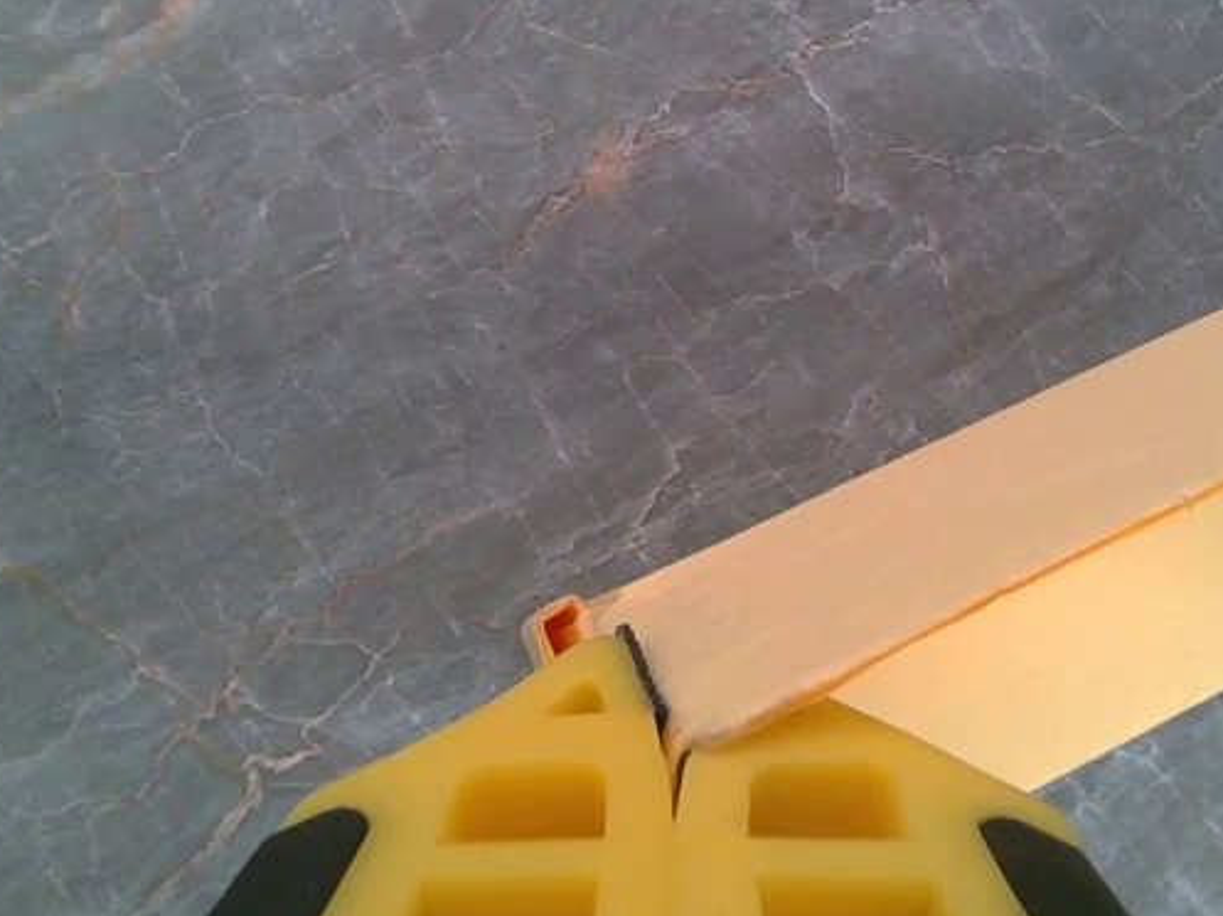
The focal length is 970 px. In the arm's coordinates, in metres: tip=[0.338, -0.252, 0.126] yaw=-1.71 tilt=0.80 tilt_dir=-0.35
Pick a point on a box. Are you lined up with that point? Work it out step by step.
Box: pixel (1042, 501)
Where the gripper would land, going straight down: (564, 696)
Gap right in the image: about 0.036 m
Gap up in the image: about 0.020 m
Image right, in the arm's axes = (cos(yaw), sin(yaw)) = (cos(-1.71), sin(-1.71)) = (-0.139, -0.990)
Image up, in the arm's axes = (-sin(yaw), cos(yaw)) = (0.990, -0.139)
Move = gap right * image right + gap up * image up = 0.036 * (-0.139, -0.990) + 0.020 * (0.990, -0.139) = (0.015, -0.038) m
New position = tip + move = (0.338, -0.252) + (0.015, -0.038) = (0.353, -0.290) m
Length of the move = sqrt(0.015^2 + (-0.038)^2) = 0.041 m
Lined up (within 0.02 m)? 0.041 >= 0.02, so no
